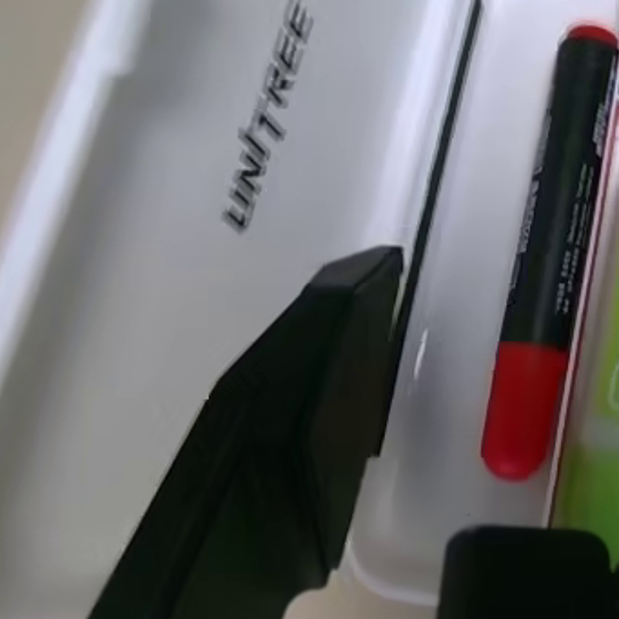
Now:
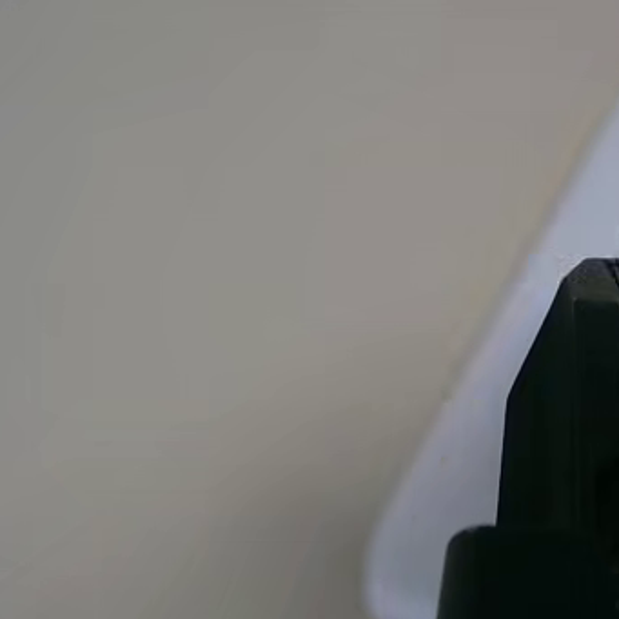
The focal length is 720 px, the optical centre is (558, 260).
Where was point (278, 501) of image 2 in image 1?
hidden
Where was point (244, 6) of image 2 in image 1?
[17, 6]
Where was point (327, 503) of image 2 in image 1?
hidden
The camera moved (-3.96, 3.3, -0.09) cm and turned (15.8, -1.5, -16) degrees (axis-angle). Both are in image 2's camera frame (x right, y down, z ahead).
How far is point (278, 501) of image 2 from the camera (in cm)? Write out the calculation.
Match in image 1: hidden, so can't triangulate
Depth ≈ 16.9 cm
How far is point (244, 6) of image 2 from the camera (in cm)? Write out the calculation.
Match in image 1: (17, 6)
Lens distortion: too large to triangulate
Depth ≈ 27.9 cm
